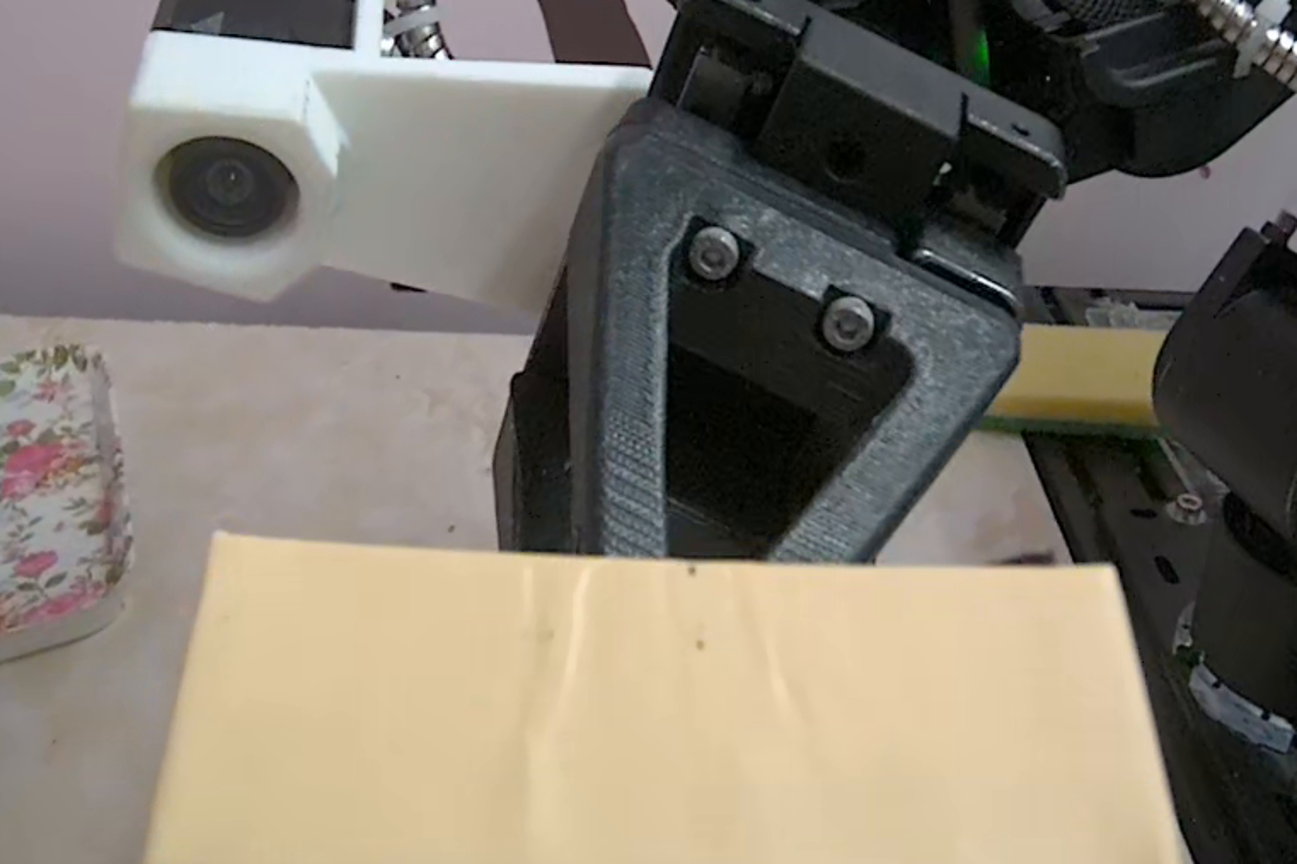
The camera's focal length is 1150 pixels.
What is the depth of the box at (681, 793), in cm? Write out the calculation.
Physical size: about 7.4 cm
Edges: (162, 774), (1172, 811)
Apparent size = sqrt((1172 - 162)^2 + (811 - 774)^2) = 1011 px
Depth = focal length * physical size / apparent size = 1150 * 7.4 / 1011 = 8.4 cm
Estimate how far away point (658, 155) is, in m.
0.162
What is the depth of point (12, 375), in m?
0.597
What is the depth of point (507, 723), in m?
0.085
